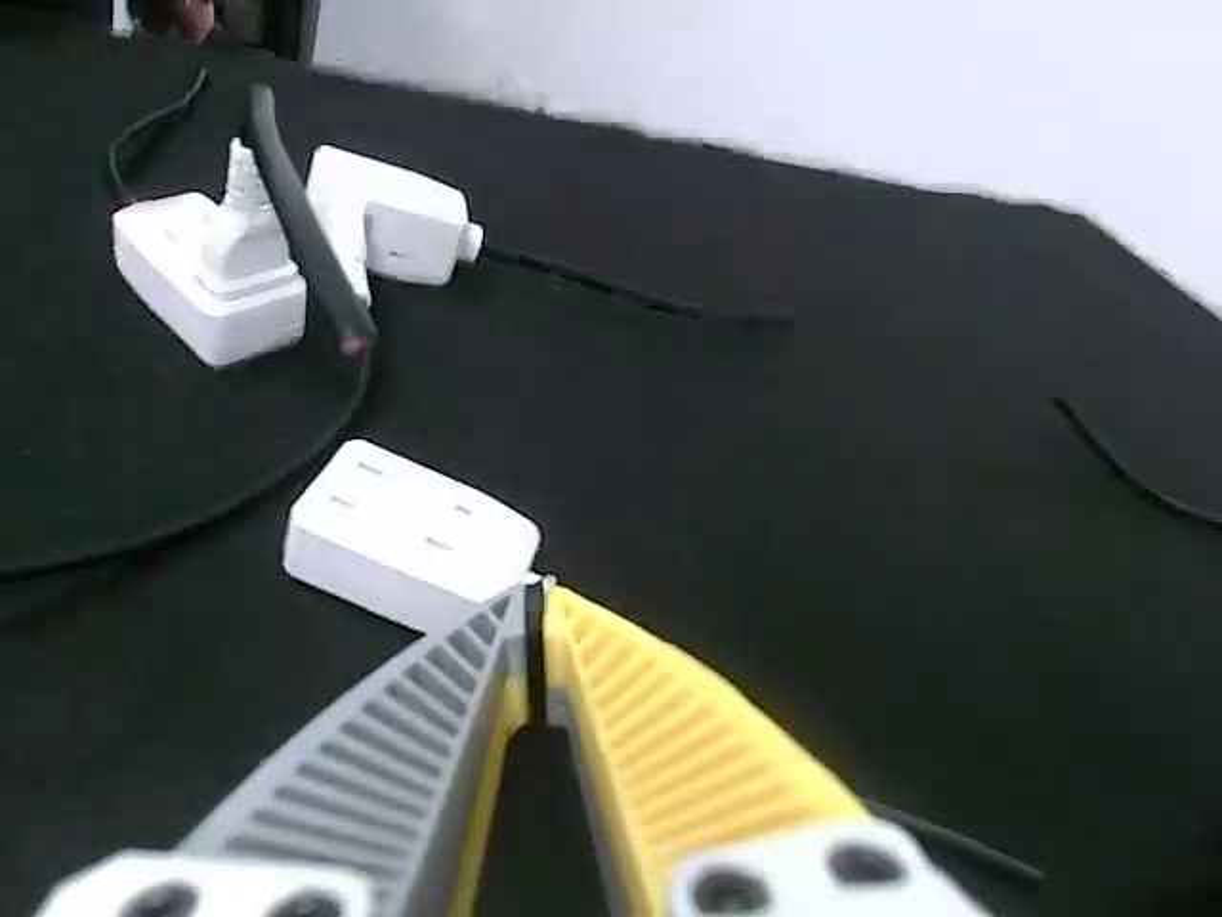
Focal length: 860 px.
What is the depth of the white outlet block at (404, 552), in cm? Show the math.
Real span: about 3.3 cm
Edges: (378, 613), (440, 473)
Span in the image = sqrt((440 - 378)^2 + (613 - 473)^2) = 153 px
Distance = focal length * real span / span in the image = 860 * 3.3 / 153 = 18.5 cm
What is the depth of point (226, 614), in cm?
17.9
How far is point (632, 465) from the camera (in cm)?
25.6
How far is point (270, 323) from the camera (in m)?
0.23
